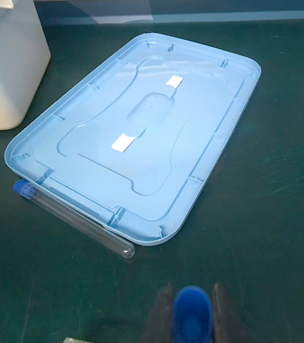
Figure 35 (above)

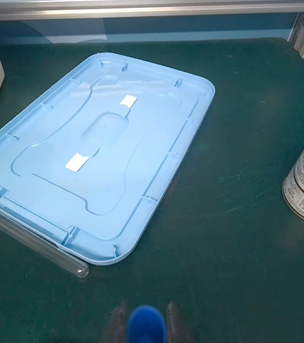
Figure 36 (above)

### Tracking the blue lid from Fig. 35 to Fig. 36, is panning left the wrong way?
No.

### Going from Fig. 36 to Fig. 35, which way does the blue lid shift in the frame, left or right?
Right.

